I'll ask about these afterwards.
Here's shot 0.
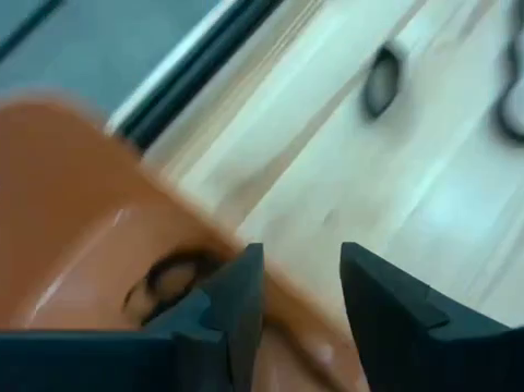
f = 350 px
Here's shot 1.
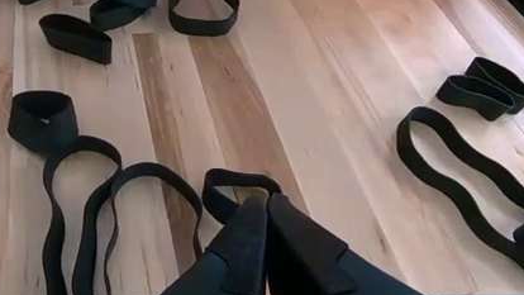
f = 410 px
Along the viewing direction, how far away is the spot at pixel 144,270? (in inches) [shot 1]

Around 8.8 inches.

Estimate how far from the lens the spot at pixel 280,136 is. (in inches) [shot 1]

The camera is 11.6 inches from the spot at pixel 280,136.

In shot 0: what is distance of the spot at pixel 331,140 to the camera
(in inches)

10.2 inches, roughly.

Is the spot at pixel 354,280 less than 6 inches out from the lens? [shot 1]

yes

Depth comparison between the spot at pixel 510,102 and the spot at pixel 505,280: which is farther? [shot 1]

Probably the spot at pixel 510,102.

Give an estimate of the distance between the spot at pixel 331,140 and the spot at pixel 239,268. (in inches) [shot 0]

Estimated: 7.5 inches.

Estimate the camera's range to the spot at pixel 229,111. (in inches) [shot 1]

It's 11.7 inches away.

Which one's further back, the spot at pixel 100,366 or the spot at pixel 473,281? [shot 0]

The spot at pixel 473,281.

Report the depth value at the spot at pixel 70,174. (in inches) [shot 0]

Estimated at 7.8 inches.

